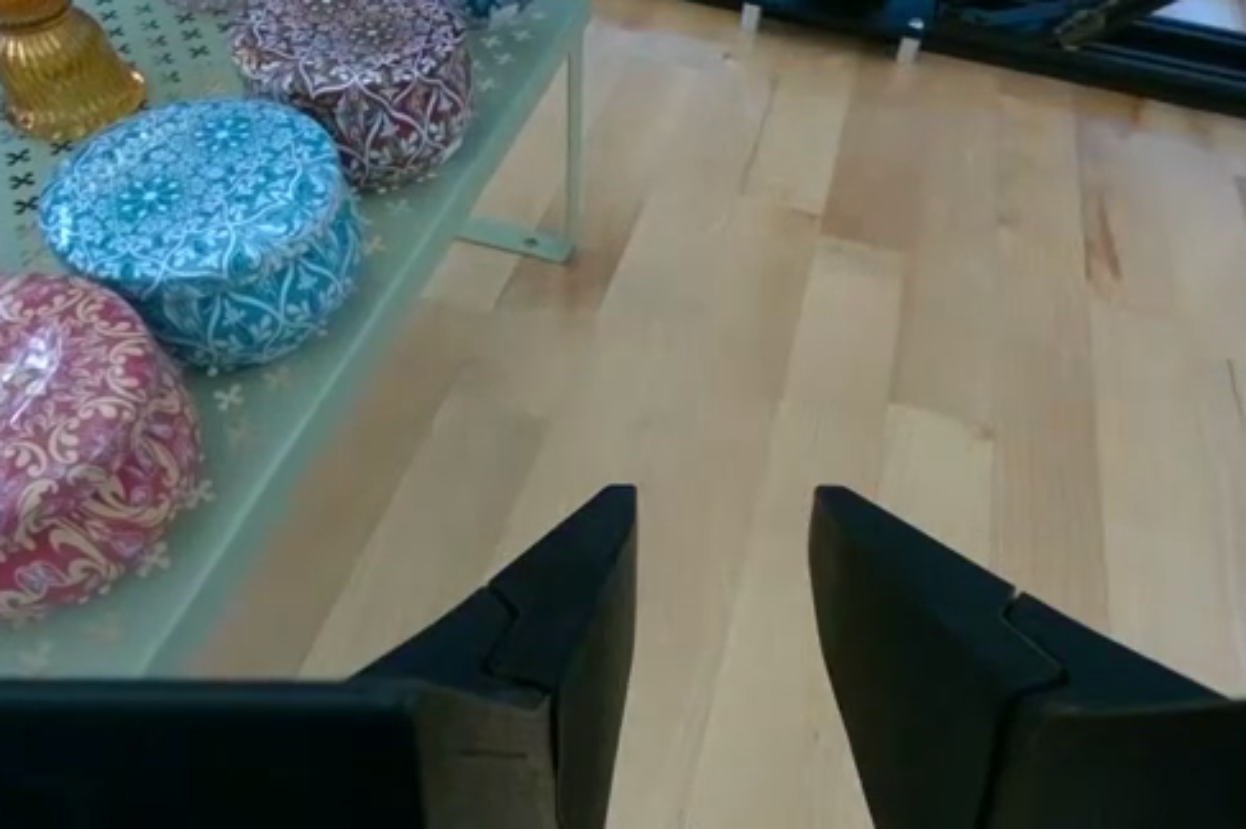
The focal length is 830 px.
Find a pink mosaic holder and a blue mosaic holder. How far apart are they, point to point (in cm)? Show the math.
Pink mosaic holder: at (8, 423), depth ≈ 14.2 cm
Blue mosaic holder: at (195, 205), depth ≈ 17.6 cm
Difference across the image ≈ 4.7 cm
Depth difference = 17.6 − 14.2 = 3.4 cm
Straight-line distance = √(difference across the image² + depth difference²) = √(4.7² + 3.4²) = 5.8 cm
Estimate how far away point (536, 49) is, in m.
0.292
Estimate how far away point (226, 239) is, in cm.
17.2
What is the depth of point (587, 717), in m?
0.069
